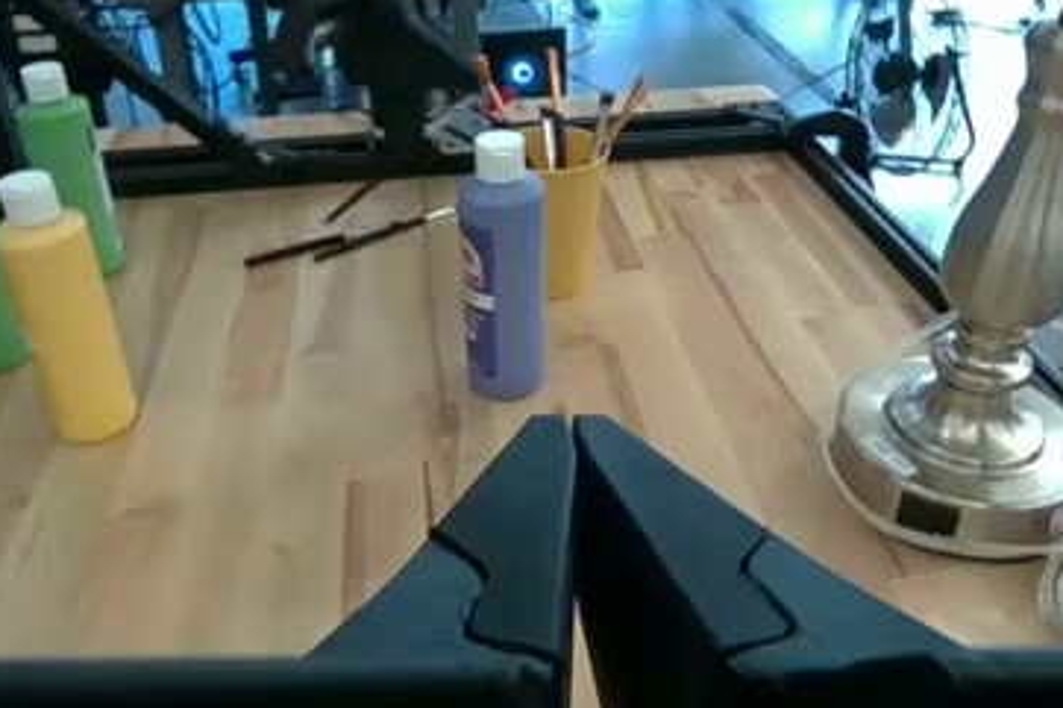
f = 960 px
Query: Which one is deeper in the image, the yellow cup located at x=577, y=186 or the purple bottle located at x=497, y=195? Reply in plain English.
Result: Of the purple bottle located at x=497, y=195 and the yellow cup located at x=577, y=186, the one farther from the camera is the yellow cup.
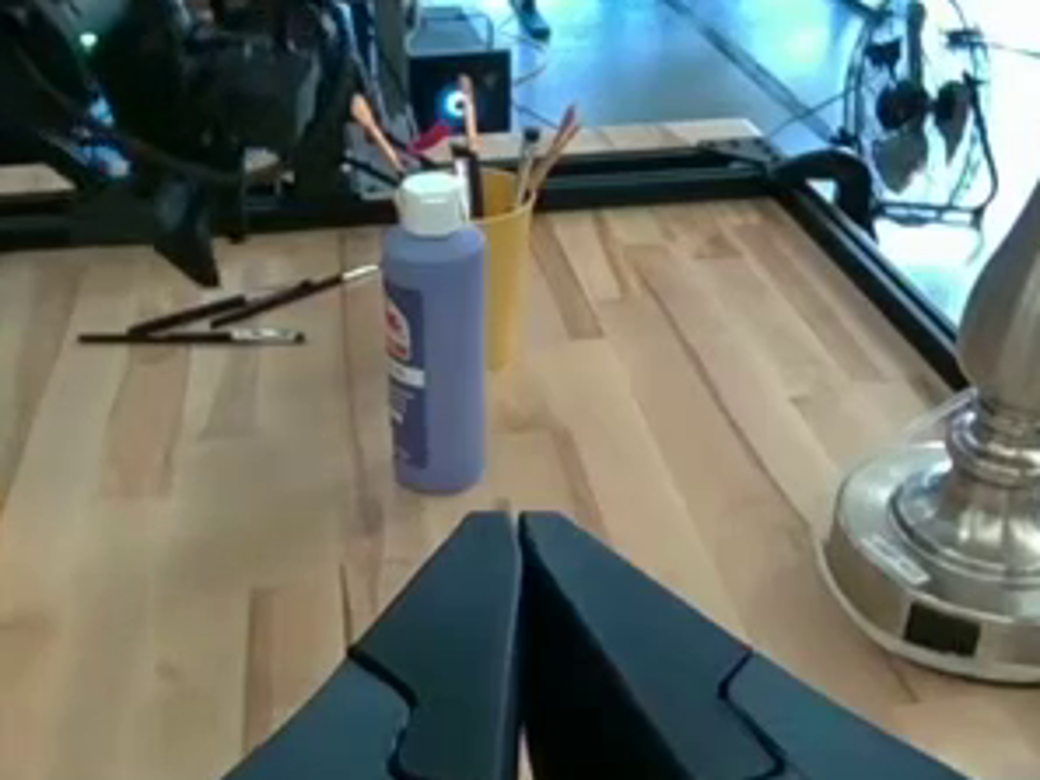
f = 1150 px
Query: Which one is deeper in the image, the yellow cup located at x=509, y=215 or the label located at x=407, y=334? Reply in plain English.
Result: Of the label located at x=407, y=334 and the yellow cup located at x=509, y=215, the one farther from the camera is the yellow cup.
